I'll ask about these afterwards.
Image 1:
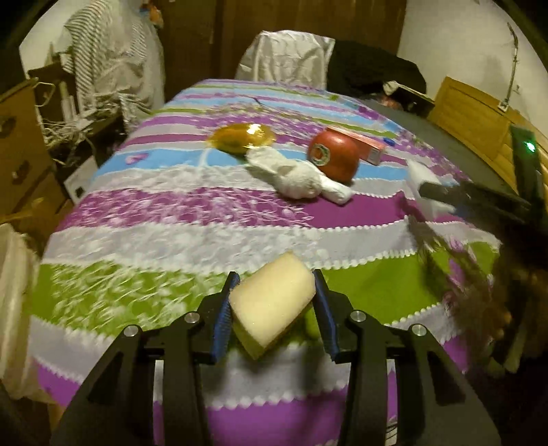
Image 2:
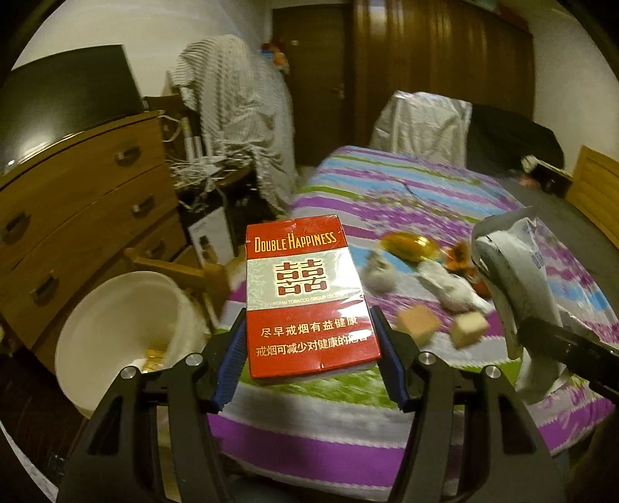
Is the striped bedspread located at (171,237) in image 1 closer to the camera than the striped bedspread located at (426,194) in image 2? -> yes
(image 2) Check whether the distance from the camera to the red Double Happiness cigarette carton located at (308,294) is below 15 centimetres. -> yes
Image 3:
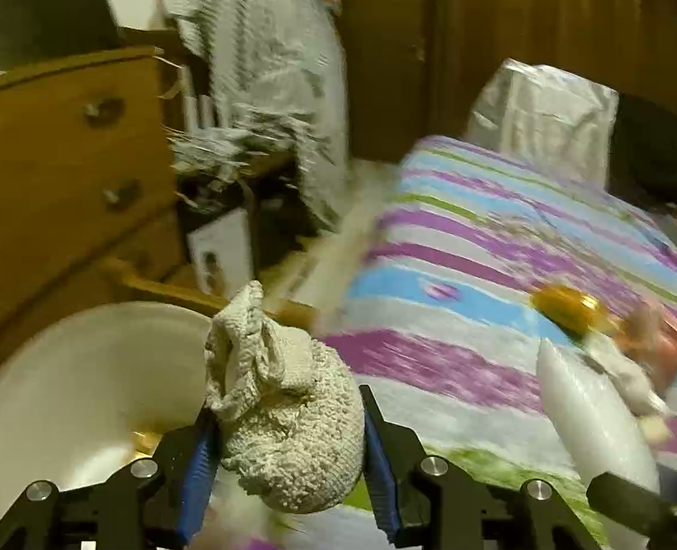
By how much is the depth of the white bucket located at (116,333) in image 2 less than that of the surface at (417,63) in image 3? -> 197.2 centimetres
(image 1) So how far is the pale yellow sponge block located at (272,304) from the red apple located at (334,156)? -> 22.5 centimetres
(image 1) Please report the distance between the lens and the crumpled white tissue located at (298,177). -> 22.3 centimetres
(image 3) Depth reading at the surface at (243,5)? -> 107.9 centimetres
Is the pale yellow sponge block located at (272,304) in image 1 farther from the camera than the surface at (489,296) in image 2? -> no
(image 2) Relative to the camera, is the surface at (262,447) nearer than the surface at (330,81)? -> yes
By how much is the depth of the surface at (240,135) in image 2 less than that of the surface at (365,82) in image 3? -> 121.9 centimetres
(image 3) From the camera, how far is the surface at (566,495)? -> 19.5 centimetres
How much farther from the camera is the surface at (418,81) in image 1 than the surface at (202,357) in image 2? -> 117.1 centimetres
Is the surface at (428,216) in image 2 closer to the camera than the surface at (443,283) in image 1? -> no
